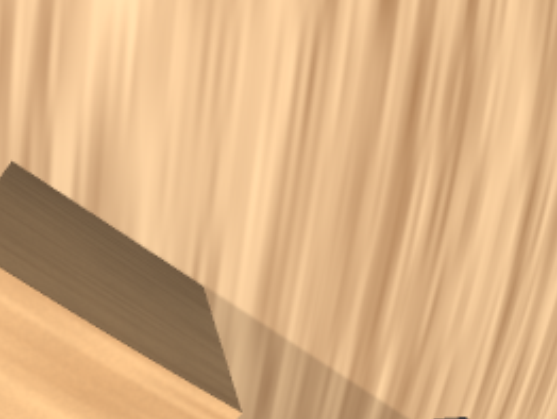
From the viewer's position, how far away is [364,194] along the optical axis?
0.129m

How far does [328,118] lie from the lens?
12.3 cm

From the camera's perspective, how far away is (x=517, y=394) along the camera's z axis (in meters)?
0.154

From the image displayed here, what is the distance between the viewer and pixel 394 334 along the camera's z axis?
140 mm

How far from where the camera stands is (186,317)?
103 mm

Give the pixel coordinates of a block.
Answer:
[52, 381]
